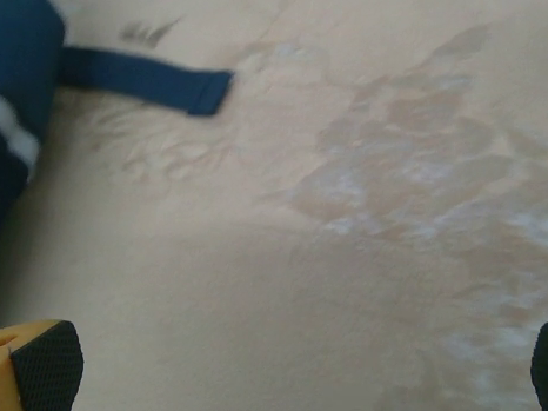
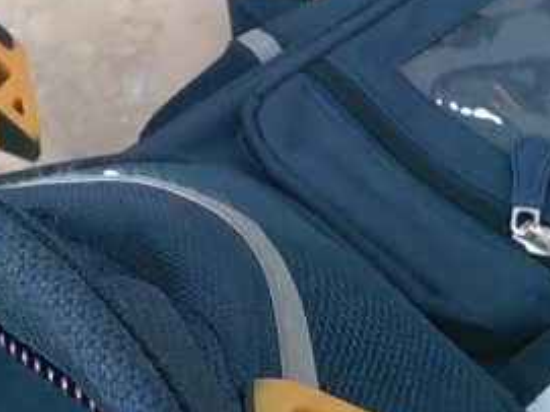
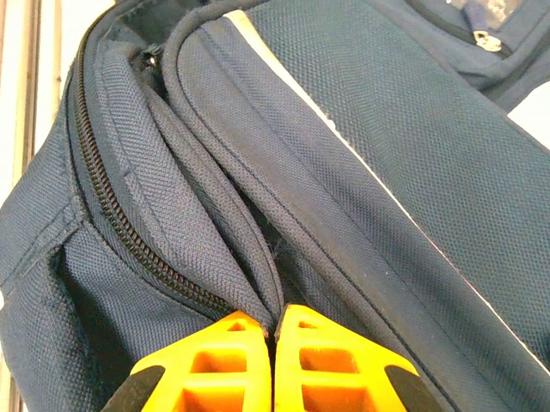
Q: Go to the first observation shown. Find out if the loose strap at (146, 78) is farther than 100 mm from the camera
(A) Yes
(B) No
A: A
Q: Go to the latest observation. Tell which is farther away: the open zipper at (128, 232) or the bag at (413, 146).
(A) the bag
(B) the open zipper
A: A
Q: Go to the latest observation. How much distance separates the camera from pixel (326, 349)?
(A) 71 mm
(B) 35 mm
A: A
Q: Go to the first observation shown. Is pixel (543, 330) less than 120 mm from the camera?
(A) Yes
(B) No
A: A
